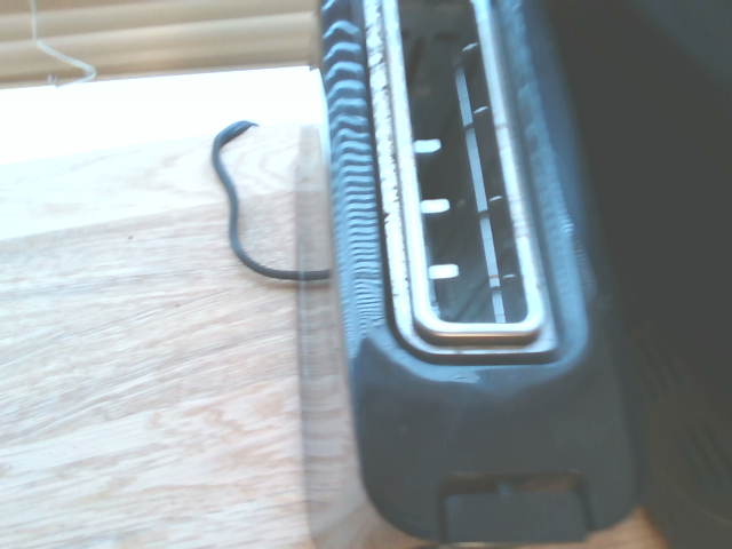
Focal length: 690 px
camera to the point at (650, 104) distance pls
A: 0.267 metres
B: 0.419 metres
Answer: A
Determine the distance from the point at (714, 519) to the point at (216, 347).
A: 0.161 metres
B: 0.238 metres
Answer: B
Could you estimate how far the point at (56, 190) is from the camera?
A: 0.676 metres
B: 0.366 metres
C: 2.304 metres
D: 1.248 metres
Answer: B
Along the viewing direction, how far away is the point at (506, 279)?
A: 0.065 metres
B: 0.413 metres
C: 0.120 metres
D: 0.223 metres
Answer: D
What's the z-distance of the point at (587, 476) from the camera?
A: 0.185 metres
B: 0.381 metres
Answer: A
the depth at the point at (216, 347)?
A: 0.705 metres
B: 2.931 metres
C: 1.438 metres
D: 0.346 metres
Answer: D
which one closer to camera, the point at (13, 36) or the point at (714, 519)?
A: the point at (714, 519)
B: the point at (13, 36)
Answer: A
